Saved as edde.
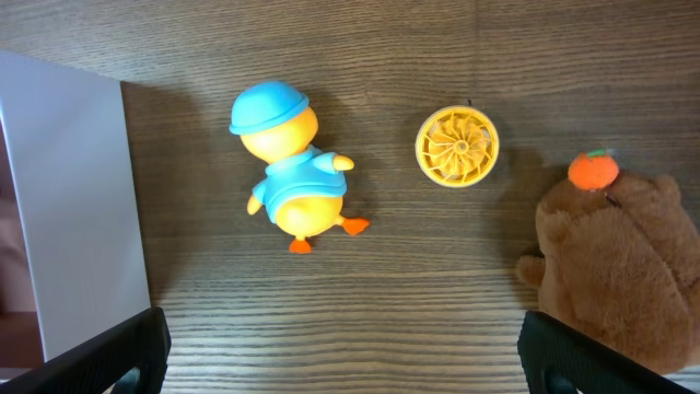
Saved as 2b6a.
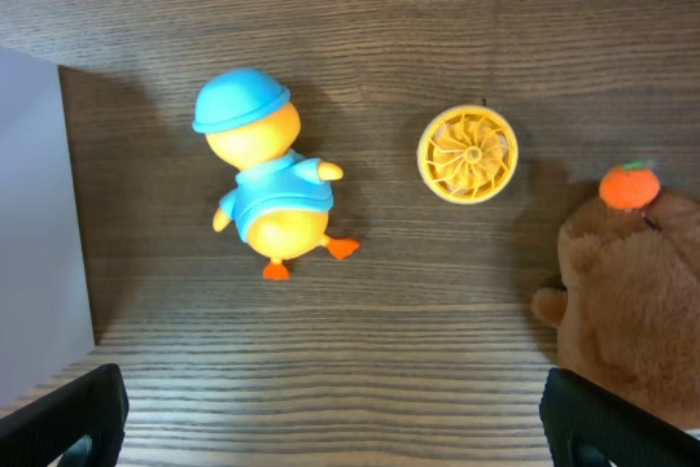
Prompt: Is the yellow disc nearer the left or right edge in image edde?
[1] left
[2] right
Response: 2

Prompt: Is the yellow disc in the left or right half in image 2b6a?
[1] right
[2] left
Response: 1

